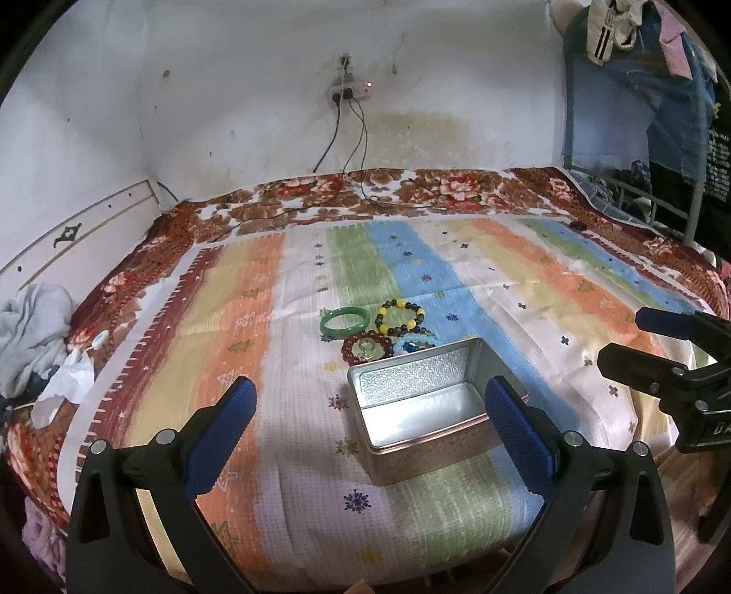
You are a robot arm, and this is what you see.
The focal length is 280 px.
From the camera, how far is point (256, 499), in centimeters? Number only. 19.1
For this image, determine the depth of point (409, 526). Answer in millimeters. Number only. 178
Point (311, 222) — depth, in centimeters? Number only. 82.6
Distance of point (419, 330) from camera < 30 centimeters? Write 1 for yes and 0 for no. 0
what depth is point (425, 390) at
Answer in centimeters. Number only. 29.5
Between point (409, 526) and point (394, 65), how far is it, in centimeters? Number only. 139.2
